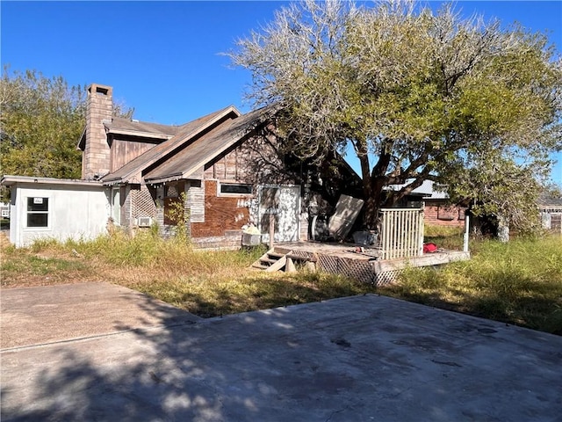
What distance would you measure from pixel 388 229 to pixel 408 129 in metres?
2.51

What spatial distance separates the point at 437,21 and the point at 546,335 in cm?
920

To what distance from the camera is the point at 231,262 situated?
11.7m

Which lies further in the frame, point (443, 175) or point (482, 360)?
point (443, 175)

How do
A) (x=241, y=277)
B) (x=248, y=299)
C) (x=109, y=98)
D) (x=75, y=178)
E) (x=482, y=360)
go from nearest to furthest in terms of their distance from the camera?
1. (x=482, y=360)
2. (x=248, y=299)
3. (x=241, y=277)
4. (x=109, y=98)
5. (x=75, y=178)

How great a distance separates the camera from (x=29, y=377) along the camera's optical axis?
13.7ft

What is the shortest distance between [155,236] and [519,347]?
36.5 ft

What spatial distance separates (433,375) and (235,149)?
440 inches

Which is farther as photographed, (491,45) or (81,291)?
(491,45)

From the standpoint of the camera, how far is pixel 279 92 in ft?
42.7

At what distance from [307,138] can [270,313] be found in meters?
7.42

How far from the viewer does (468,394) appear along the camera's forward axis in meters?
3.98

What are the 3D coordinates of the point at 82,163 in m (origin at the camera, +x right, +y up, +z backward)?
(-10.29, 2.43, -22.70)

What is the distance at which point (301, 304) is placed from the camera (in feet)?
25.0

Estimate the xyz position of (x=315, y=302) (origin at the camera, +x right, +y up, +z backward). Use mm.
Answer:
(618, -1635, -7820)

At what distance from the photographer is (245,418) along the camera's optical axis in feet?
11.2

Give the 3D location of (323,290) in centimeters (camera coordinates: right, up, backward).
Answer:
(88, -165, -911)

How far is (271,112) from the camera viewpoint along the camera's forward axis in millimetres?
13984

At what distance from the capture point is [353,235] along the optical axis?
15273mm

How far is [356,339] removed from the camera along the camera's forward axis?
5641 millimetres

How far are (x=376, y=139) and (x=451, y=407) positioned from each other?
28.8 ft

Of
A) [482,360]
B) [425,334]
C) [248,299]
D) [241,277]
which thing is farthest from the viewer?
[241,277]

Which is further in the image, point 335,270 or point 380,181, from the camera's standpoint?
point 380,181
